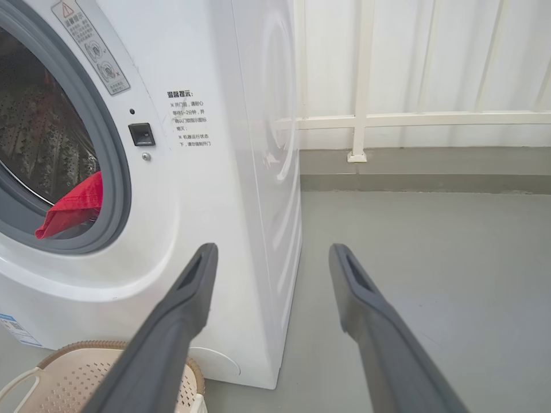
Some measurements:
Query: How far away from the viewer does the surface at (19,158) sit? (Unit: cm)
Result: Roughly 45.0 cm.
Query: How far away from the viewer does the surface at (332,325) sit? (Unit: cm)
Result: Roughly 57.2 cm.
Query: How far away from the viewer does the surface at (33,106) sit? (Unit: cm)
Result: Roughly 51.5 cm.
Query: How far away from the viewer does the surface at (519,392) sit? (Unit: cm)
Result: Roughly 44.0 cm.
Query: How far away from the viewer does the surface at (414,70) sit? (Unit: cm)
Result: Roughly 88.0 cm.
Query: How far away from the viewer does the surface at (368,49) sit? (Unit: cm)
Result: Roughly 82.1 cm.
